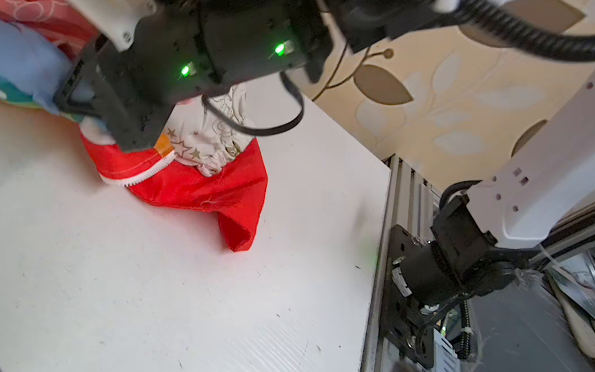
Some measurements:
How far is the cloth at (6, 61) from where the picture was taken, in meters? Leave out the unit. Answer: 0.267
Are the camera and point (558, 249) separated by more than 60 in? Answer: No.
